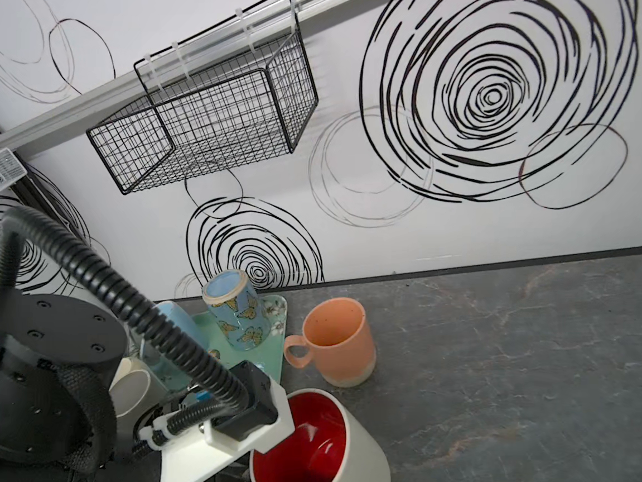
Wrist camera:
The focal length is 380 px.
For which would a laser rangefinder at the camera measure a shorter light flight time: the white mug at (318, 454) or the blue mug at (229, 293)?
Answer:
The white mug.
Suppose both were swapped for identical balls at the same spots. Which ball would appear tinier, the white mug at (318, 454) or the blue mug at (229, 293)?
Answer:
The blue mug.
